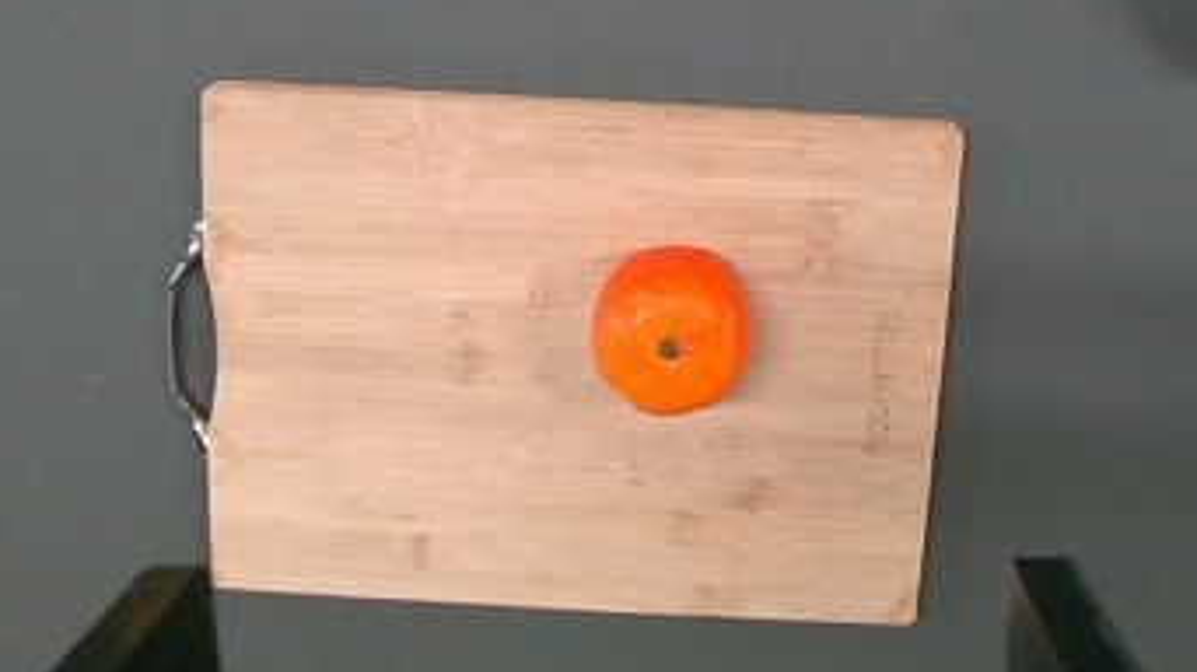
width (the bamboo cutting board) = 13 inches.
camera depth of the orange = 22 inches.
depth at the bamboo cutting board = 24 inches.
